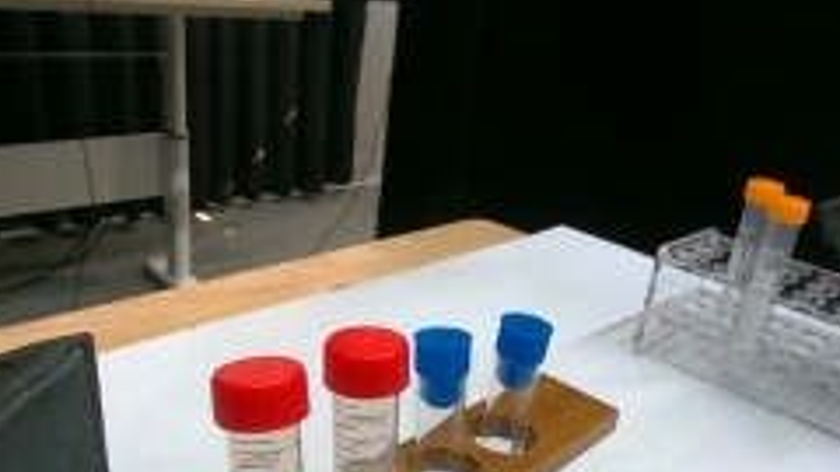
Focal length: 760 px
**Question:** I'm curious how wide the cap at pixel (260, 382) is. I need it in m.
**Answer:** It's about 0.020 meters across.

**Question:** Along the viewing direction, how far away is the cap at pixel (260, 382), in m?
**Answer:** I'd estimate 0.161 meters.

